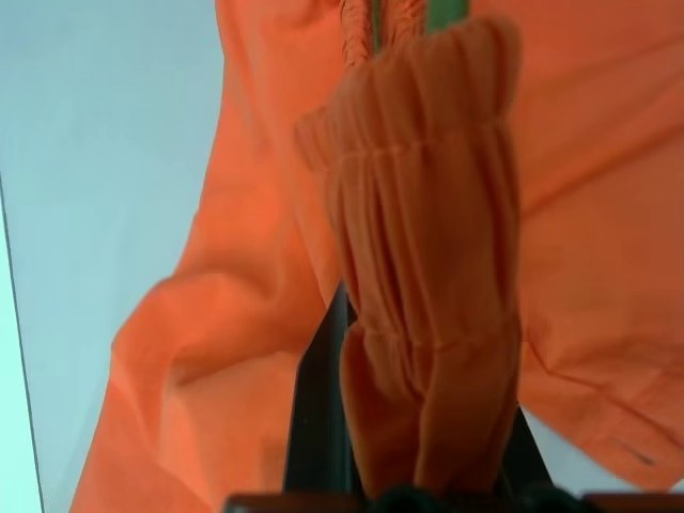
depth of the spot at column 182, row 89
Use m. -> 0.226
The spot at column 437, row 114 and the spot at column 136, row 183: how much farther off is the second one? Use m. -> 0.148
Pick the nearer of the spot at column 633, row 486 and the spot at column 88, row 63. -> spot at column 633, row 486
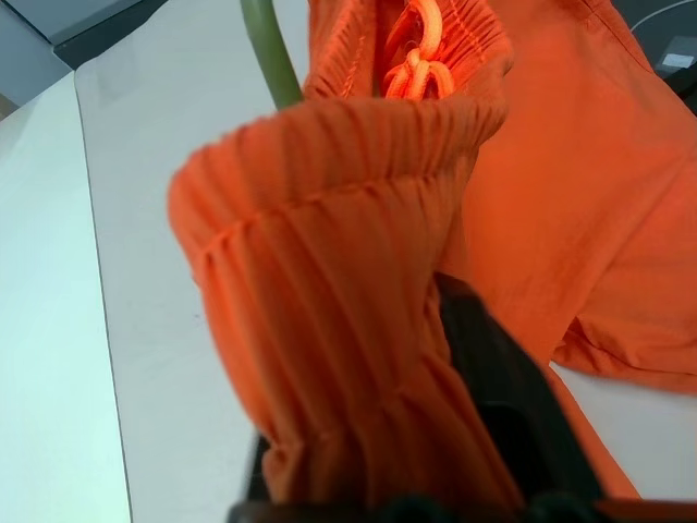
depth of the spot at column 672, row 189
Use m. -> 0.220
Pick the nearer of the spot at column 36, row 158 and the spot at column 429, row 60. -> spot at column 429, row 60
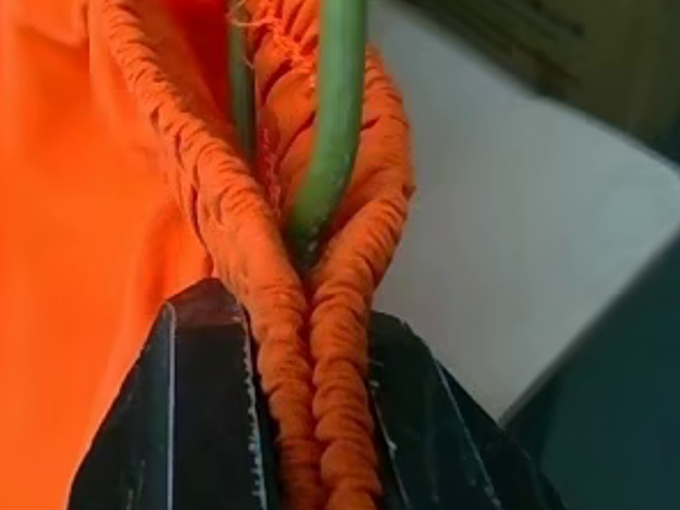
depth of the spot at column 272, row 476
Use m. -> 0.062
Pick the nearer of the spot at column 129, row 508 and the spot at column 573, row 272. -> spot at column 129, row 508
